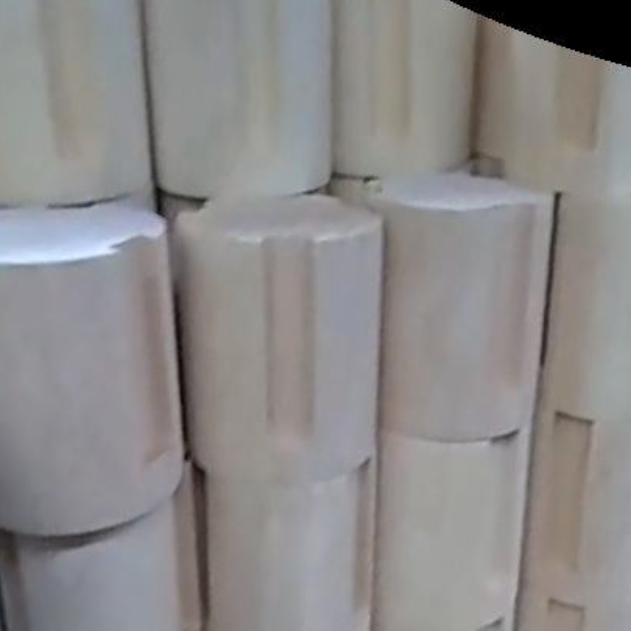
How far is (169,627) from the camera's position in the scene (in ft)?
1.20

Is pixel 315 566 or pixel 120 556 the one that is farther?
pixel 315 566

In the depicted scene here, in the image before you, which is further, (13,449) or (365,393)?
(365,393)

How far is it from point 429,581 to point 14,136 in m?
0.26

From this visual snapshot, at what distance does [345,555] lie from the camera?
38.9 cm

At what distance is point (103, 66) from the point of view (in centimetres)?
37.0

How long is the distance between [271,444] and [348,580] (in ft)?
0.28

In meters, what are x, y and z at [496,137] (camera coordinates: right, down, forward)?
(0.084, -0.083, 0.428)

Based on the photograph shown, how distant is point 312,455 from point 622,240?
157mm

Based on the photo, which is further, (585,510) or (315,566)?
(585,510)

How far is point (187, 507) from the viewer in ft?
1.24

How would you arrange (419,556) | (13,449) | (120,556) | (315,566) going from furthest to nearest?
1. (419,556)
2. (315,566)
3. (120,556)
4. (13,449)

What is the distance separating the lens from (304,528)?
14.39 inches

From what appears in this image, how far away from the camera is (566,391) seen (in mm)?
407

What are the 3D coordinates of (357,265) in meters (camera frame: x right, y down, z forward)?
(0.016, -0.019, 0.347)

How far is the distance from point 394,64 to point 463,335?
0.13 metres

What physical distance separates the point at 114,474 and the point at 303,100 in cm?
17.6

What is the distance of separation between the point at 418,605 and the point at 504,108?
233 millimetres

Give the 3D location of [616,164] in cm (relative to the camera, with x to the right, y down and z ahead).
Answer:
(12.3, -6.2, 37.4)

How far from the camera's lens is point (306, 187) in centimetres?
40.6

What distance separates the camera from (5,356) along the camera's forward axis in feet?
0.97

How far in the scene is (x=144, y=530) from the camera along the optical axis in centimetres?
33.9

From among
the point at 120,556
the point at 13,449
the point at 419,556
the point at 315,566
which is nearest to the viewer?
the point at 13,449
